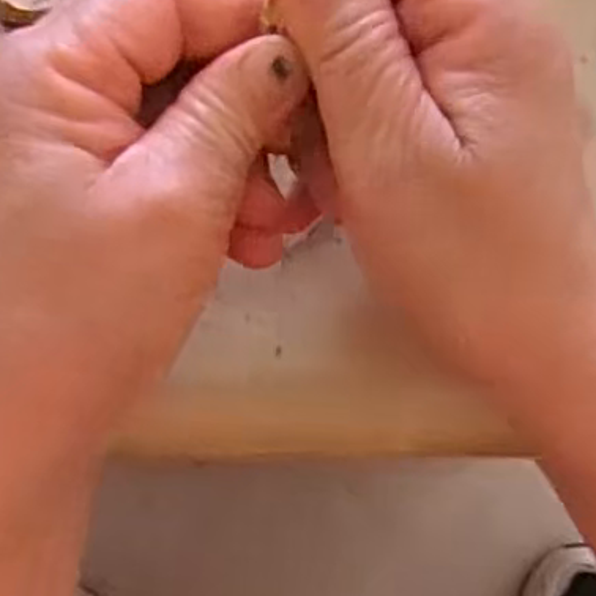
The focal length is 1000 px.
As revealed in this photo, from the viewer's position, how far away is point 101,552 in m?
0.756

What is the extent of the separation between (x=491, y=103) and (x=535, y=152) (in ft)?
0.043

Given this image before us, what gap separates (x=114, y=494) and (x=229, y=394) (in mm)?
513

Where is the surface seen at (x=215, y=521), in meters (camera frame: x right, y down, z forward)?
(-0.063, 0.170, 0.776)

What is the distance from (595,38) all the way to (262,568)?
0.571m

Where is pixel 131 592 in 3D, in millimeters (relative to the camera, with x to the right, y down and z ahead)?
(-124, 218, 759)

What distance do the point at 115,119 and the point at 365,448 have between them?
0.124 metres

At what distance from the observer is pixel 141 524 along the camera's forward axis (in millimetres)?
767

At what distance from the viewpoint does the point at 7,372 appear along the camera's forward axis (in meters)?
0.192

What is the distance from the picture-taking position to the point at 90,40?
19.9 cm

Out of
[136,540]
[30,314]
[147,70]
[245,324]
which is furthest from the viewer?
[136,540]

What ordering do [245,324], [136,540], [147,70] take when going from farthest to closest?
[136,540], [245,324], [147,70]

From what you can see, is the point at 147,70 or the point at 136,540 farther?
the point at 136,540

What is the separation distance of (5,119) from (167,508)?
613mm

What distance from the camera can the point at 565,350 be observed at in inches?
8.03

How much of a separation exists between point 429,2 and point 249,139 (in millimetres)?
47

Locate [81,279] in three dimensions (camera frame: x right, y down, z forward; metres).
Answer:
(-0.041, -0.003, 0.188)

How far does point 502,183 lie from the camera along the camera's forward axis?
0.195 metres

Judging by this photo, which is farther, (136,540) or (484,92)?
(136,540)

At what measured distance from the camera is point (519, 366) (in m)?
0.208

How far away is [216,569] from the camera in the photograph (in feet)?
2.530

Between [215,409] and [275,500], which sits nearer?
[215,409]

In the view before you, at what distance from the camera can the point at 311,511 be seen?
2.560 feet
